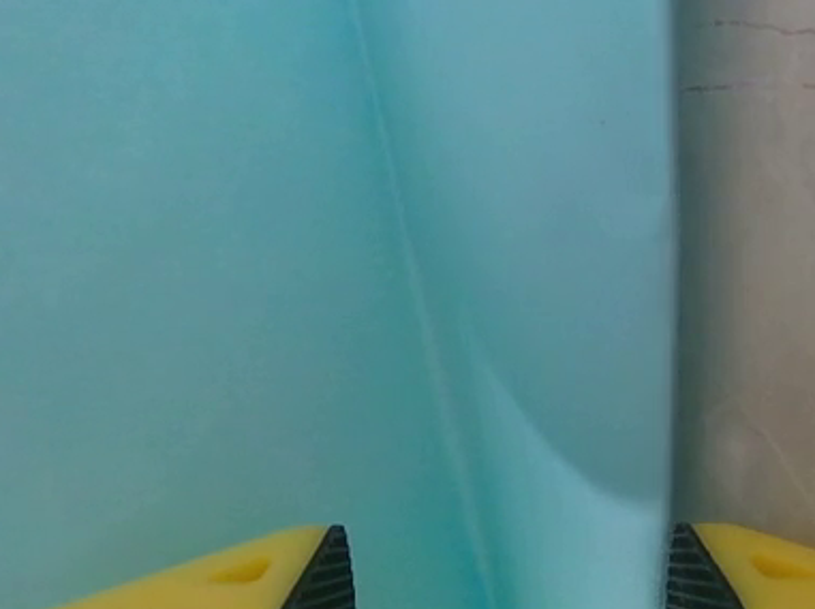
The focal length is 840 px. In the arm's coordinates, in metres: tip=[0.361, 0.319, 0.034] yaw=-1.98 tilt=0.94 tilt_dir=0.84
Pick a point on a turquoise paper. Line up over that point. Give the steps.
Turquoise paper: at (247, 167)
Going straight down, the gripper lands at: (630, 514)
Offset right in the image ≈ -0.069 m
Offset up in the image ≈ 0.040 m
Image right, in the arm's axes = (cos(yaw), sin(yaw)) = (cos(-1.98), sin(-1.98)) = (-0.398, -0.917)
Image up, in the arm's axes = (-sin(yaw), cos(yaw)) = (0.917, -0.398)
Move = offset right * image right + offset up * image up = -0.069 * (-0.398, -0.917) + 0.040 * (0.917, -0.398) = (0.064, 0.047) m
Goal = tip + move = (0.361, 0.319) + (0.064, 0.047) = (0.425, 0.366) m
Distance to move = sqrt(0.064^2 + 0.047^2) = 0.079 m
Lined up before the move (within 0.02 m)? 0.079 >= 0.02, so no
